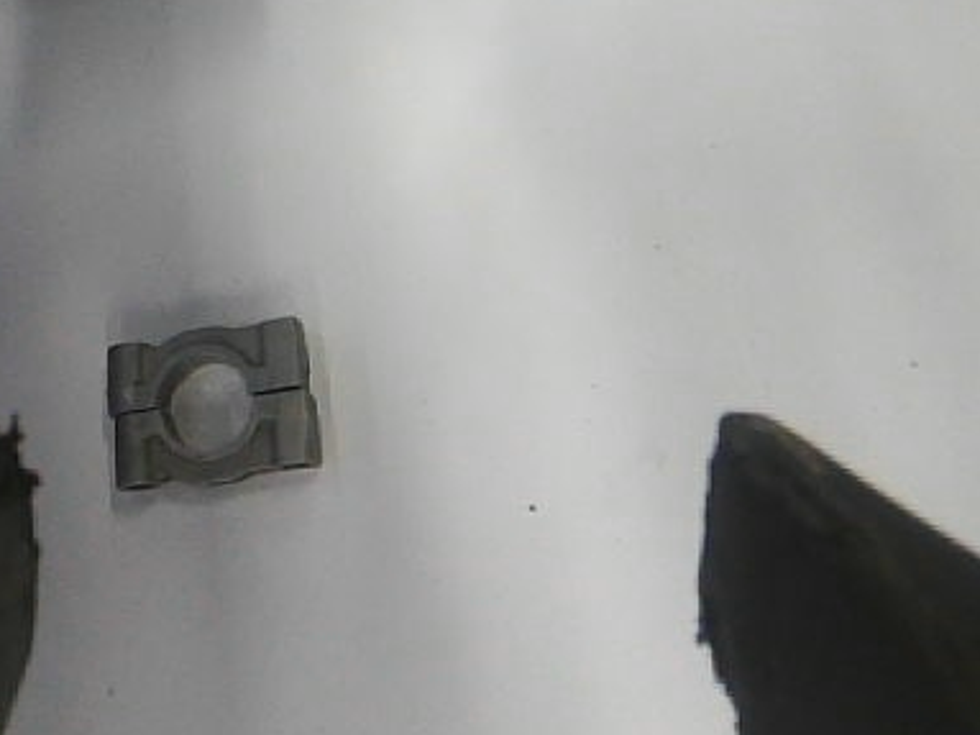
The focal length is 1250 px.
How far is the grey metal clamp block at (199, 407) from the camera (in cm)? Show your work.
Physical span ≈ 5.2 cm
Opposite edges: (113, 419), (311, 393)
Span in the image = √((311 − 113)² + (419 − 393)²) = 200 px
Depth = focal length × physical span / span in the image = 1250 × 5.2 / 200 = 32.5 cm
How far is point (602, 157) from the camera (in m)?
0.336
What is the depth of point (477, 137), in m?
0.344
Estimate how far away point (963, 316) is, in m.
0.306
